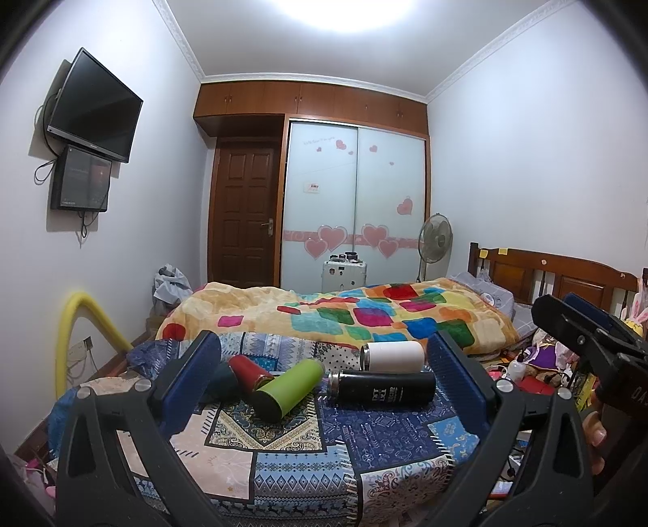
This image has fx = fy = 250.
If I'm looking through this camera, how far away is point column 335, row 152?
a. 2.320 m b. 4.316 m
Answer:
a
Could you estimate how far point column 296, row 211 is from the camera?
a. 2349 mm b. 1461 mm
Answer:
a
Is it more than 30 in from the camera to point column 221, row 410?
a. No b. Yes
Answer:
a
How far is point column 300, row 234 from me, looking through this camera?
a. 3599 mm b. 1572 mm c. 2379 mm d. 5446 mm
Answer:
c
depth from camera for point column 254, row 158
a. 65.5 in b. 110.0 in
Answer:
b
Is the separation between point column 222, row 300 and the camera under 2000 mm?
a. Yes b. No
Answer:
a
